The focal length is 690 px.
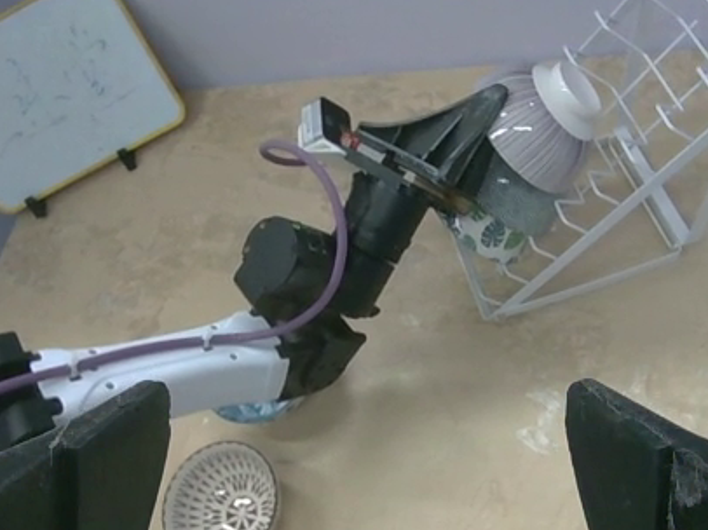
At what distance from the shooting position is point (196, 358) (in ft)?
1.601

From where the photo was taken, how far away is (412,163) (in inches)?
20.11

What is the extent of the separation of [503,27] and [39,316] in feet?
2.204

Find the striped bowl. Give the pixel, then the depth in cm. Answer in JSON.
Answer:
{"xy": [534, 138], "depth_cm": 51.6}

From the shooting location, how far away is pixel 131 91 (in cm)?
93.2

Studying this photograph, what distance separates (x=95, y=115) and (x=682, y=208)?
2.408ft

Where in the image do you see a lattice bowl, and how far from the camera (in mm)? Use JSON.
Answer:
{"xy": [218, 502], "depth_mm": 627}

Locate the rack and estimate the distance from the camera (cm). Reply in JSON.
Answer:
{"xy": [673, 103], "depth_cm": 72.7}

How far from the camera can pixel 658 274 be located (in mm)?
638

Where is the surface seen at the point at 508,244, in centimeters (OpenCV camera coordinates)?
(13.5, -1.7, 59.9)

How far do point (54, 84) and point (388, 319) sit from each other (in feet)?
1.816

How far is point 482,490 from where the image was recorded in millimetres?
589

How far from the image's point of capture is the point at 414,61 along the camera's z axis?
88.3cm

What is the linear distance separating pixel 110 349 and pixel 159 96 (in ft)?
1.819

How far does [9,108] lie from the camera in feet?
3.015

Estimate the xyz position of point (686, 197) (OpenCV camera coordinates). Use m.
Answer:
(0.325, -0.065, 0.665)

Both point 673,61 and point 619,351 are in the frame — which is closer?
point 619,351

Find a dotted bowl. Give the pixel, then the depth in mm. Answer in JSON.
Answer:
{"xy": [499, 234], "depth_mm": 592}

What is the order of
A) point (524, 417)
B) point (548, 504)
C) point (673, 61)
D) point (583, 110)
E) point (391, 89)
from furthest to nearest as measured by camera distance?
point (391, 89), point (673, 61), point (524, 417), point (548, 504), point (583, 110)

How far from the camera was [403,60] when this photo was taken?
0.884m
